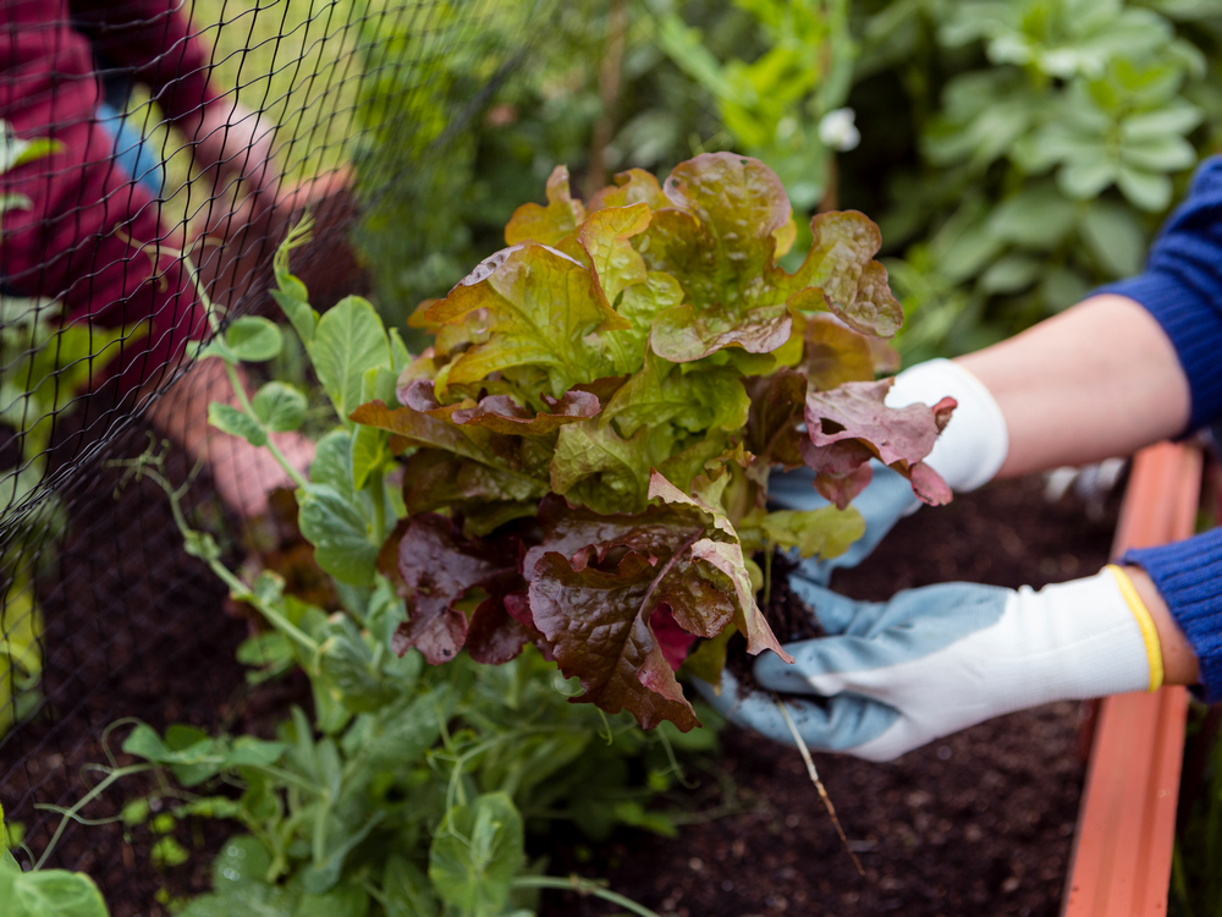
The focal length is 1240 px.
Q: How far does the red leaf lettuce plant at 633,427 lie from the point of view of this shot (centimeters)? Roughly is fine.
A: 53 cm
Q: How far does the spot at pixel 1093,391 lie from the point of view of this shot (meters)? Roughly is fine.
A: 0.76 m
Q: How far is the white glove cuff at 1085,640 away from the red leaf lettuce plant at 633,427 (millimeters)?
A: 265 mm
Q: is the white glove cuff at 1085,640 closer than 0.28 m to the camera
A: no
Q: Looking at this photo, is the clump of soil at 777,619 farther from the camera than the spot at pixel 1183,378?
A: no
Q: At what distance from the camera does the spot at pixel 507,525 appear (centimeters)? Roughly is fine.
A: 57 cm
